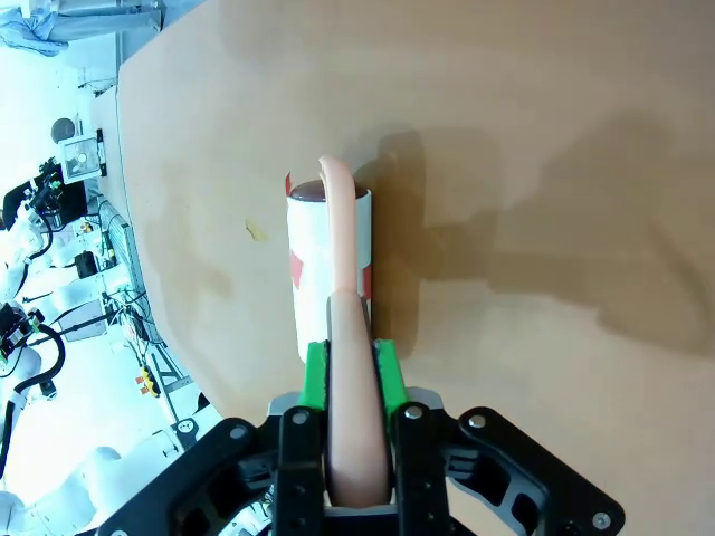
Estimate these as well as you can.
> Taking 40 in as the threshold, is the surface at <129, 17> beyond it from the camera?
yes
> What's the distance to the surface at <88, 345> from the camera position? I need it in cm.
265
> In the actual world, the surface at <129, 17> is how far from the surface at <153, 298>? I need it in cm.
305
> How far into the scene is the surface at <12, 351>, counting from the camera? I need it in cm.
60
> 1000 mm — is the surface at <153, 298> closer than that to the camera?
yes
